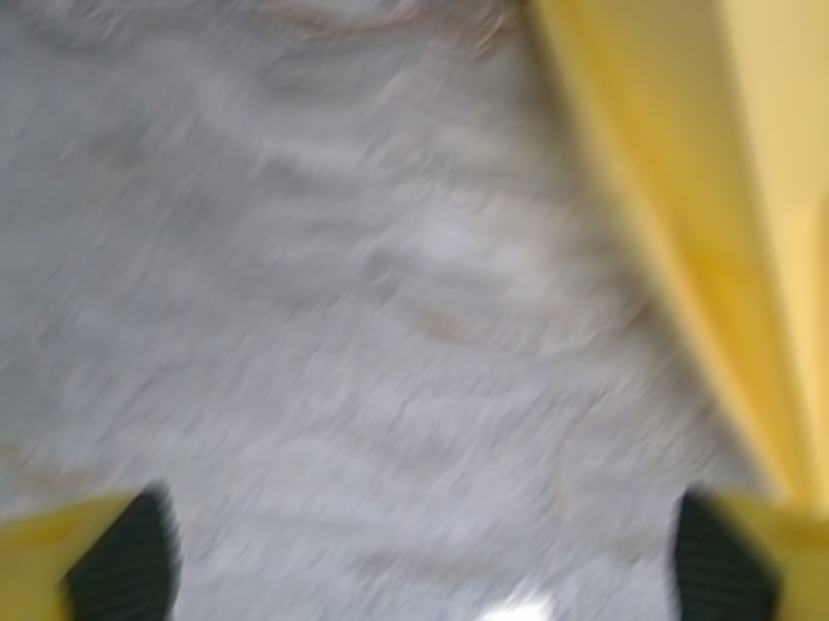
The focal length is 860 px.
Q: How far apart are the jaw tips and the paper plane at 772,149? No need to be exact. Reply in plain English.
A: About 14 centimetres from the paper plane at 772,149.
